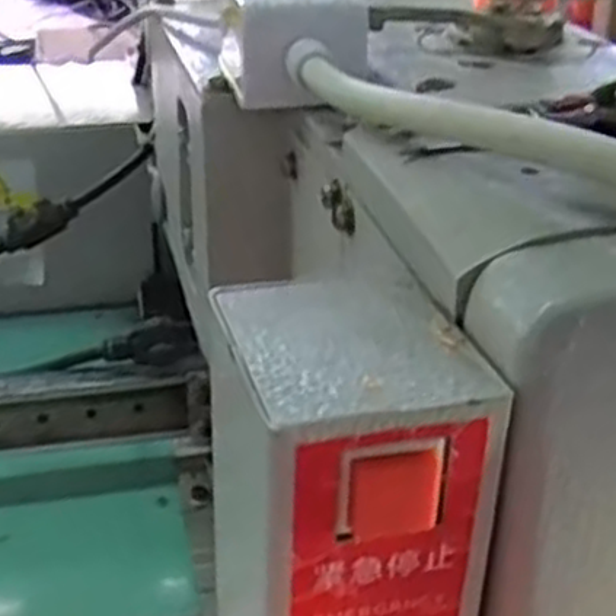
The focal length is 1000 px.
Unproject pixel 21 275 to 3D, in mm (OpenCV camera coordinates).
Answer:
(-198, -22, 693)

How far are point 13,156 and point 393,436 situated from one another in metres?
0.550

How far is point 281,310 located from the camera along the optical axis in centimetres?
19.5

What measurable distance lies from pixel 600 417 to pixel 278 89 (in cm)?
15.5

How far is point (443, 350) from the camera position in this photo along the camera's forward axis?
0.597 ft

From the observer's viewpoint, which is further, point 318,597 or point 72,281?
point 72,281

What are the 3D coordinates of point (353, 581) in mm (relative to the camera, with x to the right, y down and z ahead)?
(8, 50, 179)

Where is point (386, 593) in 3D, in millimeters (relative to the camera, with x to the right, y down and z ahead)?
(15, 53, 182)

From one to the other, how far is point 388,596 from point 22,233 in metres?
0.435

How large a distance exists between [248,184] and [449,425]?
16.6 centimetres

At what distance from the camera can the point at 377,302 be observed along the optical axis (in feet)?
0.652

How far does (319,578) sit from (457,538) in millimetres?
27

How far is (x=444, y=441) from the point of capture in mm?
169

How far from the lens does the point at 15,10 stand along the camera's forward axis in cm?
184.5

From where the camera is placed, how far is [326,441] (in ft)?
0.532

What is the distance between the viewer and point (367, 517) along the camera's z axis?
169mm

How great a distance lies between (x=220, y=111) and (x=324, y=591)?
0.178 m

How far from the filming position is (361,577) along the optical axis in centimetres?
17.9

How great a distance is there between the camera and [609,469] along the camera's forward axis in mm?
179

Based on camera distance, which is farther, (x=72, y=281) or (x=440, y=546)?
(x=72, y=281)
